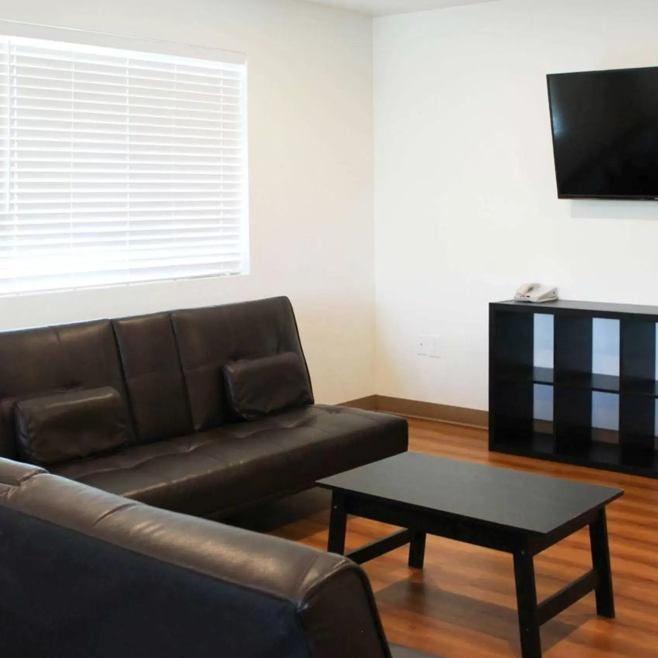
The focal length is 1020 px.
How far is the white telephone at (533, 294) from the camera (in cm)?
590.2
